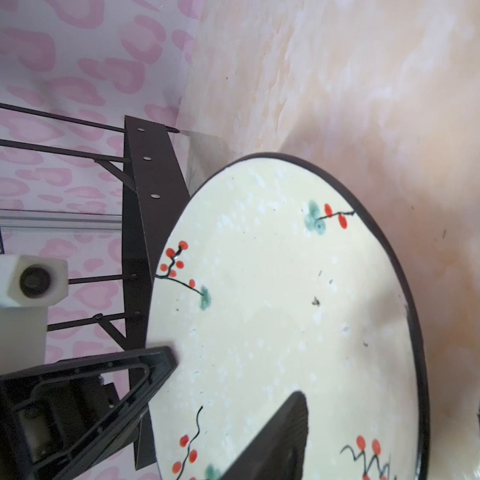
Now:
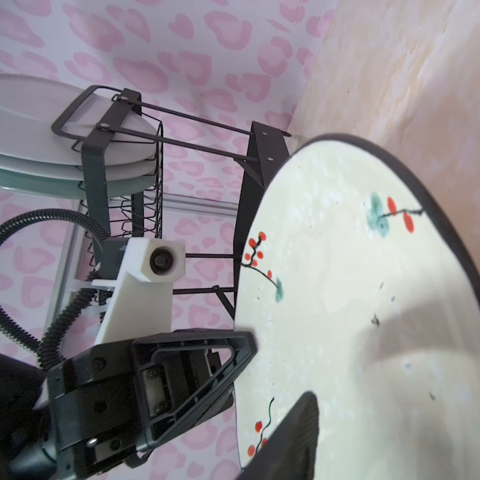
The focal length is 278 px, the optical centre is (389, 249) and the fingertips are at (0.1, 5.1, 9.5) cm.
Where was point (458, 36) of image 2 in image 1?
[314, 13]
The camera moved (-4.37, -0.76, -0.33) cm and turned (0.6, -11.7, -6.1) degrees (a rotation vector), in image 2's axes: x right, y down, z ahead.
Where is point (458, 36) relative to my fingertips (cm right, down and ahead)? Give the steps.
In image 1: (314, 13)
Lens distortion: small
Corrected for the turn = (314, 13) rotated by (-0.6, 11.7, 6.1) degrees = (397, 20)
Parallax in x = 397 - 458 = -61 px
Pixels from centre = 397 - 389 = 8 px
Depth = (focal length * move right - pixels from centre * move ahead) / parallax = (278 * (-4.37) - 8 * (-0.33)) / (-61) = (-1214.86 - (-2.64)) / (-61) = -1212.22 / (-61) = 19.9 cm
Right of the camera ~ 4.9 cm
Down from the camera ~ -14.3 cm
From the fingertips = (right, down, depth) - fingertips = (4.9, -14.3, 19.9) - (0.1, 5.1, 9.5) = (4.8, -19.4, 10.4) cm
Between the fingers? no
